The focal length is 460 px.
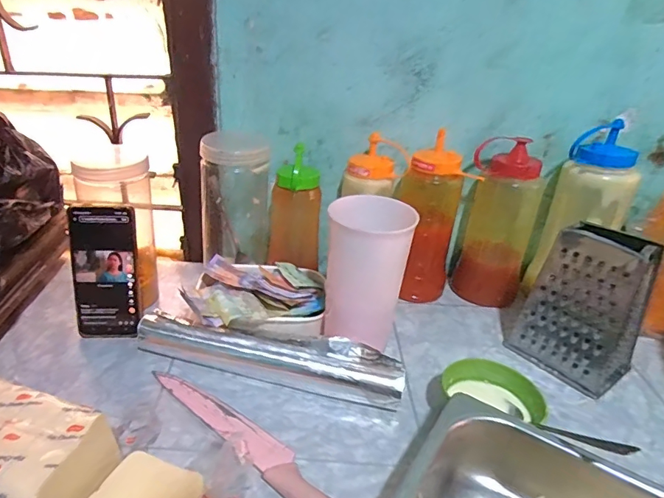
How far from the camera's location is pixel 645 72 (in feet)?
2.07

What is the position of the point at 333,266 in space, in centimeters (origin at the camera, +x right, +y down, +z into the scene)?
(-0.1, 1.8, 49.9)

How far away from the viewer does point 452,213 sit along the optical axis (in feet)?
2.14

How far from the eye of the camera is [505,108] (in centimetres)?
63.9

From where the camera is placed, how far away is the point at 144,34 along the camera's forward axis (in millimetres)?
629

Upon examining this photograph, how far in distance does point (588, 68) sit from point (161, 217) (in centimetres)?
65.0

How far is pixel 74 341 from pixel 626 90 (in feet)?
2.49

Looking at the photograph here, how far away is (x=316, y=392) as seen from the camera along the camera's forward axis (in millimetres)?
513

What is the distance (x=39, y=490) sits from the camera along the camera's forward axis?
0.986 ft

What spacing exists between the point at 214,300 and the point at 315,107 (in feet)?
0.95

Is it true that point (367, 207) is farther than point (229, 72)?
No

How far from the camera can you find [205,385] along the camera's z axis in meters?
0.50

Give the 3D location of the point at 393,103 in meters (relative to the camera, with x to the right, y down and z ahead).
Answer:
(0.077, -0.191, 0.620)

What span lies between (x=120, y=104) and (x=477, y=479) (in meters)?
0.66

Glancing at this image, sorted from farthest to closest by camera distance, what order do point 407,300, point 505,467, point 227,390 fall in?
point 407,300, point 227,390, point 505,467

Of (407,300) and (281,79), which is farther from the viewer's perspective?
(407,300)

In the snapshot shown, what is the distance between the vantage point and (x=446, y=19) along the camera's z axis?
57.1cm

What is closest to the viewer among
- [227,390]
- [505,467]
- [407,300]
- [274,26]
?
[505,467]

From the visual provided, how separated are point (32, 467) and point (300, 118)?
49.2cm

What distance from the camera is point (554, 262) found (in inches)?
22.10

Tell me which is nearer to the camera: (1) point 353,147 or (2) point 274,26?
(2) point 274,26

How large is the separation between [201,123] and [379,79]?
250 millimetres

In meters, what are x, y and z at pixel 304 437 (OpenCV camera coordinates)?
(-0.029, 0.186, 0.461)
